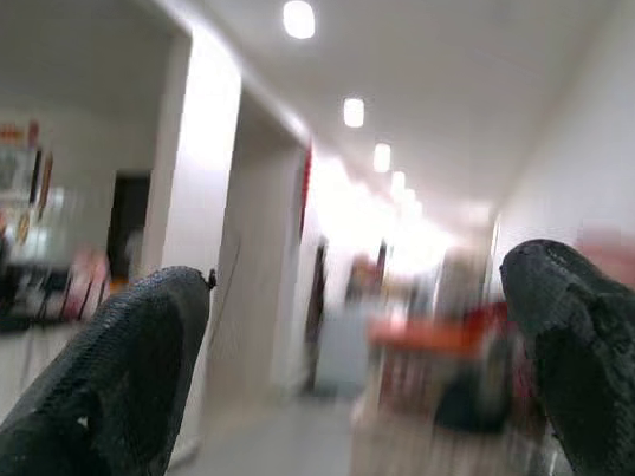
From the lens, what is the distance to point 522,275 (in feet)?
0.296

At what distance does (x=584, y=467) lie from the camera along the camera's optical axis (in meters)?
0.072

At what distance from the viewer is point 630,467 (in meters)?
0.064

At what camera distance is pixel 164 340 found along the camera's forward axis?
7.8cm

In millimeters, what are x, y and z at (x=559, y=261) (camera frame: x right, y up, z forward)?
(42, -4, 82)

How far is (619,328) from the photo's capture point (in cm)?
6.6

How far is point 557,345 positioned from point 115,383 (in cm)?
6.6

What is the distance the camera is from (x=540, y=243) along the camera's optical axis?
9.1 centimetres

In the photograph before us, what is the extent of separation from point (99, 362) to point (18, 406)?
1.0 cm

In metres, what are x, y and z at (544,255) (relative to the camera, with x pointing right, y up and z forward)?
(0.041, -0.003, 0.086)

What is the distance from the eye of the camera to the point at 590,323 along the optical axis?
6.9cm

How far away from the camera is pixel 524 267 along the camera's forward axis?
9.0cm

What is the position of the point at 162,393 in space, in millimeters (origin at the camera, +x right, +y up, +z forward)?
(-24, -25, 76)

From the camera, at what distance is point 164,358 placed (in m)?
0.077
